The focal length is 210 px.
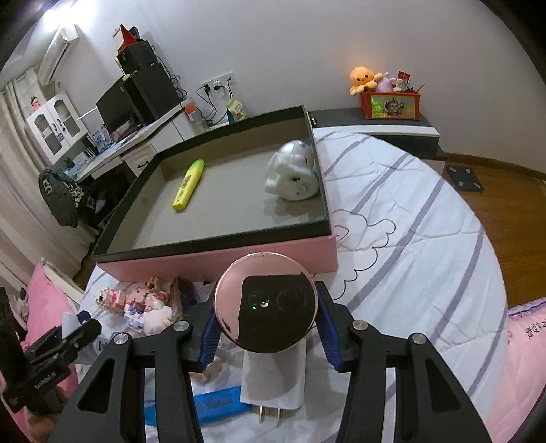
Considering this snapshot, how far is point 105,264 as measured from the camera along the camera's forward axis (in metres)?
0.196

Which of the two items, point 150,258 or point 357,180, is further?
point 357,180

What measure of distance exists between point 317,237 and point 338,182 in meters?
0.116

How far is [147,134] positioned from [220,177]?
0.947 metres

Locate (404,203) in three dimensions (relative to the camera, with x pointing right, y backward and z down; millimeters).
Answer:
(132, -173, -29)

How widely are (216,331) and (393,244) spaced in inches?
5.86

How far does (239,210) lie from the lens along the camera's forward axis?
0.235 meters

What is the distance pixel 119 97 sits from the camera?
101.0cm

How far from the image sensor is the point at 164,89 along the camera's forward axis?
982mm

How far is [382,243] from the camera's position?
0.158 m

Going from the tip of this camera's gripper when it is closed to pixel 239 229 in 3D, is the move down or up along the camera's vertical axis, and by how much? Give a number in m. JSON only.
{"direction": "up", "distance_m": 0.041}

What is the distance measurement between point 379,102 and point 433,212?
0.993 metres

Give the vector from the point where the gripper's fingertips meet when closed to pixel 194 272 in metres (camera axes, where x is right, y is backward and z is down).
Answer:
(-0.068, -0.049, -0.002)

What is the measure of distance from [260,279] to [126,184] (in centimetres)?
204.8

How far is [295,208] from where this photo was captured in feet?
0.691

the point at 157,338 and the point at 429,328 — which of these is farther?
the point at 429,328

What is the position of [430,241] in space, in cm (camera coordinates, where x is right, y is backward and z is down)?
(13.9, -14.2, 0.7)

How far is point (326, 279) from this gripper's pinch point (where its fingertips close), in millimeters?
52

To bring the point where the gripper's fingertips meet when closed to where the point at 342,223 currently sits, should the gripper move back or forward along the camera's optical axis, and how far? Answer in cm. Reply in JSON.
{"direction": "forward", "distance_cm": 5.5}

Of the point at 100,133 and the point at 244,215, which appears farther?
the point at 100,133

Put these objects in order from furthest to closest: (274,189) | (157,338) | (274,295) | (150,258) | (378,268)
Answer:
(274,189) > (150,258) > (378,268) > (274,295) > (157,338)

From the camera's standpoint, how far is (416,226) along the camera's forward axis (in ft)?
0.509

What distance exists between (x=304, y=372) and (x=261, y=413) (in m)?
0.043

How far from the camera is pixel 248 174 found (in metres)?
0.276

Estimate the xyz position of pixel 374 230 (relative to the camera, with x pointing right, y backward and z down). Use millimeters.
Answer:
(93, -169, -3)

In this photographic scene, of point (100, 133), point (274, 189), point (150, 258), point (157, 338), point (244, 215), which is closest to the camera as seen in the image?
point (157, 338)

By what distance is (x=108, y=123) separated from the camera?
1.201m
